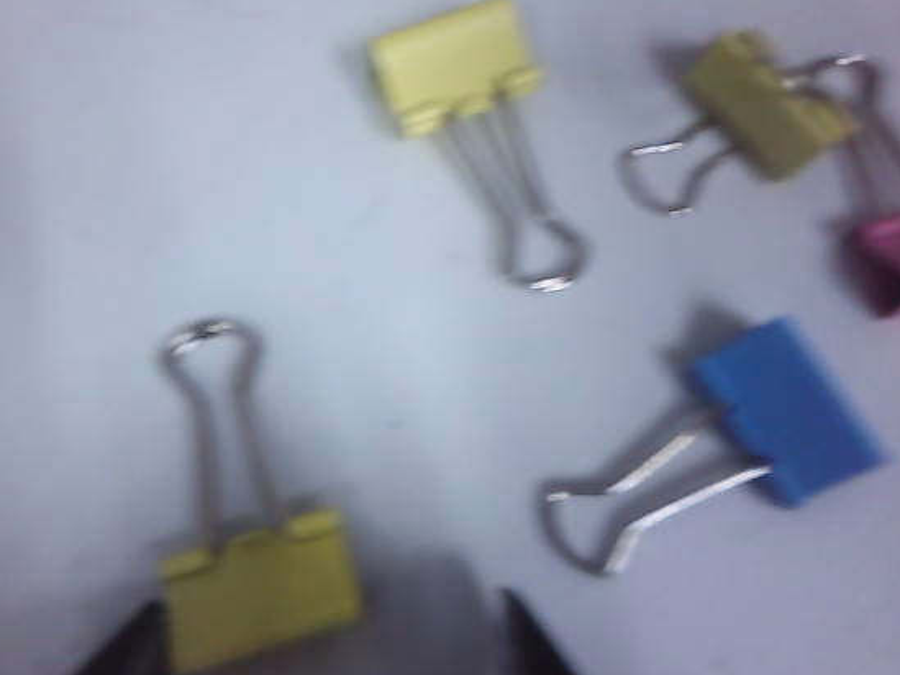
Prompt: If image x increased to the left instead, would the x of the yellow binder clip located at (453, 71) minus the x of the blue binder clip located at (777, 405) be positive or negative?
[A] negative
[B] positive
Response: [B] positive

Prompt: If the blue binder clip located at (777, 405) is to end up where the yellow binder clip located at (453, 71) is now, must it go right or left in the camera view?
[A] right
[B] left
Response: [B] left

